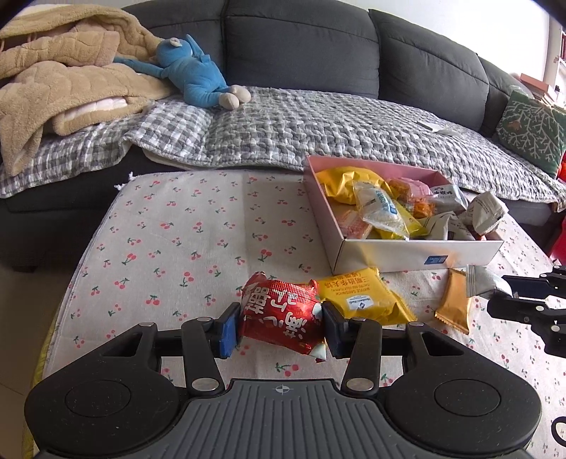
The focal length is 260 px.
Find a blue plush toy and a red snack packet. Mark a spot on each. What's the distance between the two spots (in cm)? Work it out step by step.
Blue plush toy: at (189, 69), depth ≈ 55.1 cm
Red snack packet: at (282, 313), depth ≈ 12.2 cm
Difference across the image ≈ 55.0 cm
Depth difference = 55.1 - 12.2 = 42.9 cm
Straight-line distance = √(difference across the image² + depth difference²) = √(55.0² + 42.9²) = 69.8 cm
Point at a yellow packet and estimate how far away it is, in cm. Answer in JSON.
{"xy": [358, 293], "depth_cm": 20.4}
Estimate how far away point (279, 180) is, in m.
0.405
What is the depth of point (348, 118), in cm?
52.0
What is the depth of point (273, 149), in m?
0.411
